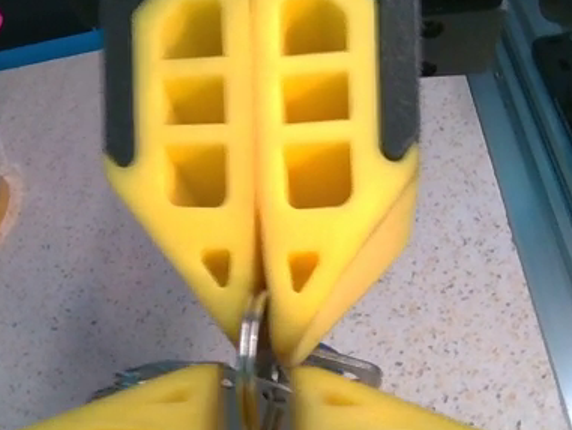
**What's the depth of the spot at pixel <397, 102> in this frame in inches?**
3.5

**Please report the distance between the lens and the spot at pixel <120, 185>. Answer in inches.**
3.6

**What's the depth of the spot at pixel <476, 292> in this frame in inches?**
14.3

